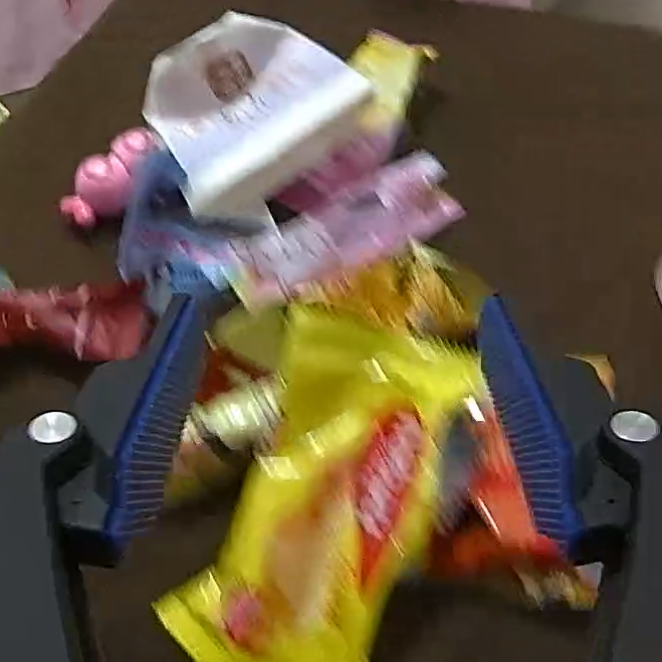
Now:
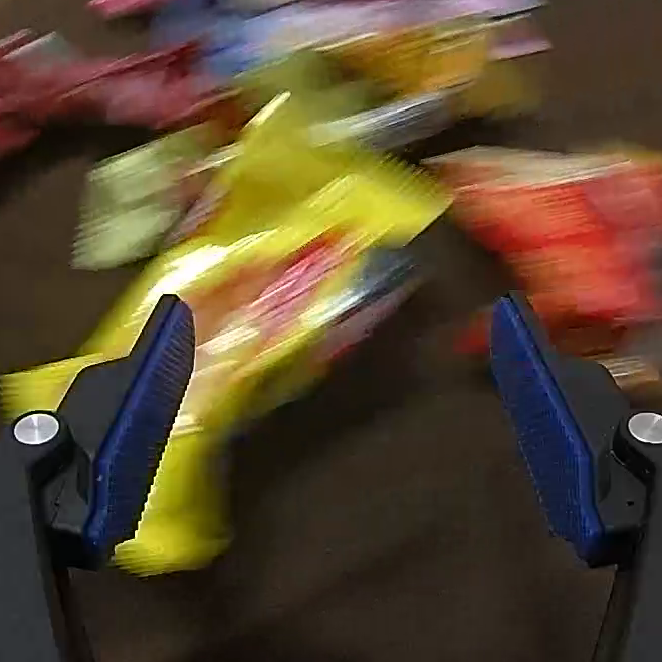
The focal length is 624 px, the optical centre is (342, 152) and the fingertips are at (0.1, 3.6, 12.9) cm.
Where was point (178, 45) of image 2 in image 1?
[134, 276]
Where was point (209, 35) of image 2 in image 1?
[167, 249]
